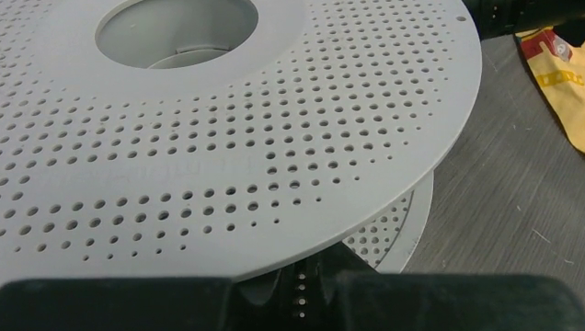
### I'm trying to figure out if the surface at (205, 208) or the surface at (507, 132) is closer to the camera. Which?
the surface at (205, 208)

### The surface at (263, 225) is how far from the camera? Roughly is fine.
8 centimetres

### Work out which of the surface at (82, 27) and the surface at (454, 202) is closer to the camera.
the surface at (82, 27)

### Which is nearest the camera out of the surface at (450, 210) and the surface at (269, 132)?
the surface at (269, 132)

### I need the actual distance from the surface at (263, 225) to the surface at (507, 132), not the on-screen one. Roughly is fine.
33 centimetres

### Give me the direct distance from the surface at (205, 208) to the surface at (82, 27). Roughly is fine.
8 centimetres

